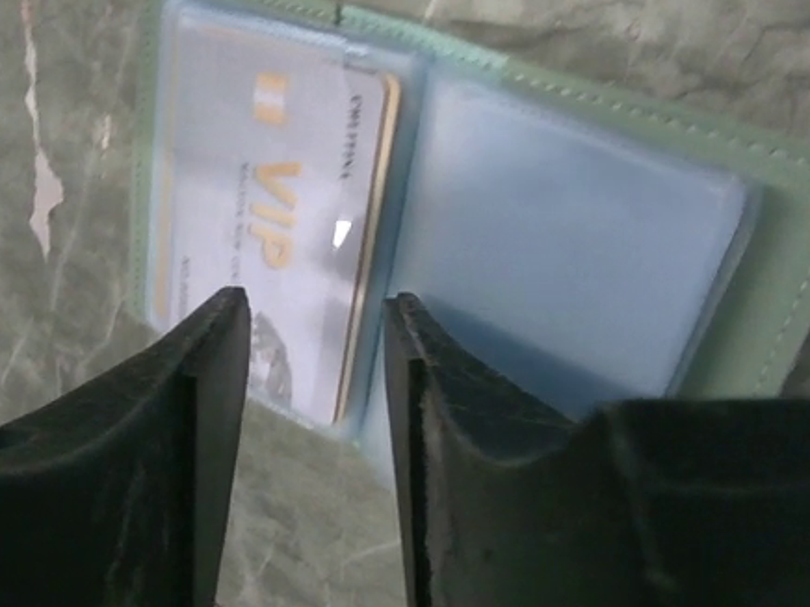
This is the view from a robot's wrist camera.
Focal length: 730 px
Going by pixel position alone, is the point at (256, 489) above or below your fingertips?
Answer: below
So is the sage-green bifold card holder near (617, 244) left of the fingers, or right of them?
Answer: right
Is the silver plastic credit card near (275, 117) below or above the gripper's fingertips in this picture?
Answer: above
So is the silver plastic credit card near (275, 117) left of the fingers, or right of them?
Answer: left
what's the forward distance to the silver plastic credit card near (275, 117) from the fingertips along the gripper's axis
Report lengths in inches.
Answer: 1.4 inches
